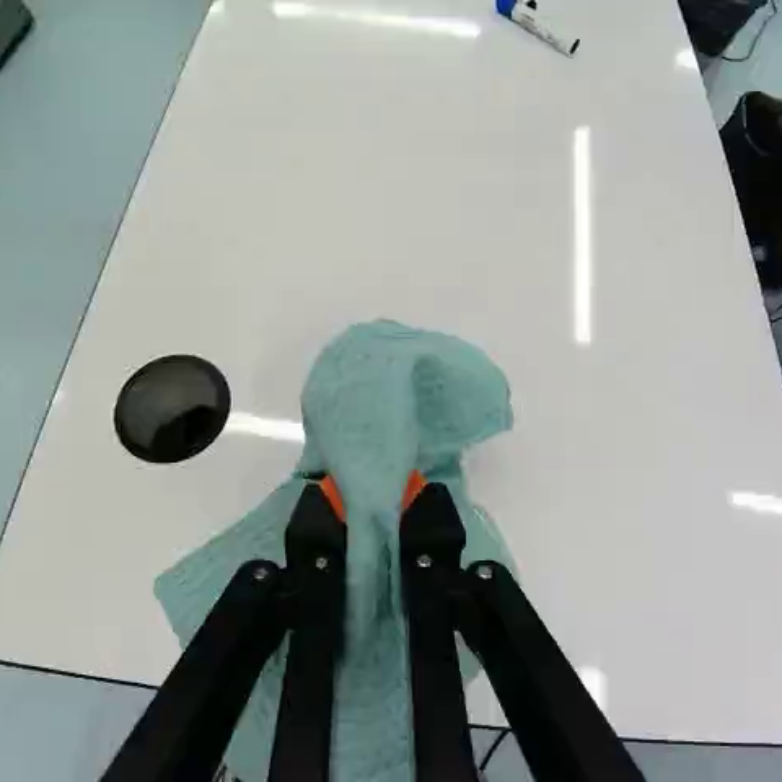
**Determine whether the round cap @ (171, 408) is narrower than 20 centimeters.
Options: Yes | No**
Yes

**Is the round cap @ (171, 408) or the marker @ (538, 26) the nearer one?
Options: the marker | the round cap**
the round cap

